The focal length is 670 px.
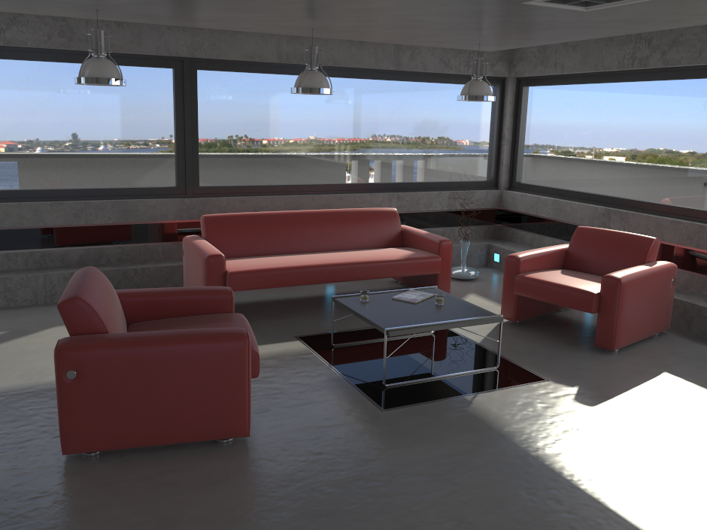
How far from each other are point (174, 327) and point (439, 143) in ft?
17.4

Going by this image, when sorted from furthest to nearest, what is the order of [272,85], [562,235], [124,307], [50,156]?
[562,235], [272,85], [50,156], [124,307]

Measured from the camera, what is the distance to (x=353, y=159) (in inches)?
323

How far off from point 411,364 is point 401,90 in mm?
4251

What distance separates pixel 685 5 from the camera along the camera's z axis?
14.0 feet

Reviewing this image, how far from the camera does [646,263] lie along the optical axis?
6.05 meters

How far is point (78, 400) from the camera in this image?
11.7ft

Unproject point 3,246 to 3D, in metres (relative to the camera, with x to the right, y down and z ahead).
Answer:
(-3.47, -0.18, 6.60)

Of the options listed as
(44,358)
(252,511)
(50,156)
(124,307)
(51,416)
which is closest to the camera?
(252,511)

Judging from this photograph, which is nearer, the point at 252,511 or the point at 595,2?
the point at 252,511

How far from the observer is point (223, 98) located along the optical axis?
738cm

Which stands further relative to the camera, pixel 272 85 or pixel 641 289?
pixel 272 85

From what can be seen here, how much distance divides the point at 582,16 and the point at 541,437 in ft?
9.79

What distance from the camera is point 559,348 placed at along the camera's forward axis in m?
5.70

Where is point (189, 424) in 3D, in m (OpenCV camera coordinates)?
(-0.93, 0.90, 3.76)

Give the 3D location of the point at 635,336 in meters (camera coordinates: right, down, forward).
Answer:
(2.42, 0.61, 5.73)

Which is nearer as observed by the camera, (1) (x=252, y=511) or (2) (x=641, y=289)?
(1) (x=252, y=511)

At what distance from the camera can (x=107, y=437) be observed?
12.0 ft

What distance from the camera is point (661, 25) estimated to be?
5173mm

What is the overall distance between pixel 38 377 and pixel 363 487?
2662 millimetres

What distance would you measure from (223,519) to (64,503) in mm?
797

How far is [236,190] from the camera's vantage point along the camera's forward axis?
7599mm

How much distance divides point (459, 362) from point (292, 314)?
6.09ft
